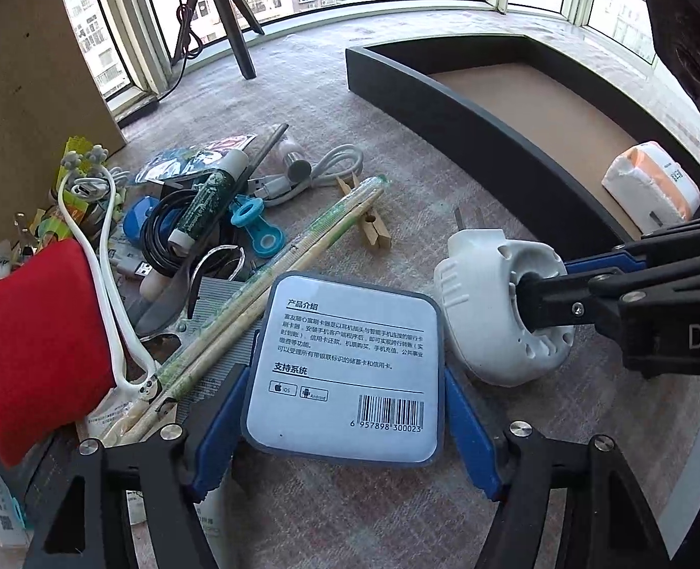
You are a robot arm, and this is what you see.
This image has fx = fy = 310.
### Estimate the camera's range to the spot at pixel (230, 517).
10.9 cm.

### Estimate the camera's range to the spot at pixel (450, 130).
19.2 cm.

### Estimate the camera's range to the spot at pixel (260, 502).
11.3 cm.

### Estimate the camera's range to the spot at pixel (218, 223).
15.9 cm.

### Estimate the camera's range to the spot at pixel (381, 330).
11.3 cm.

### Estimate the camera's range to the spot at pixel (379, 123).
23.4 cm.

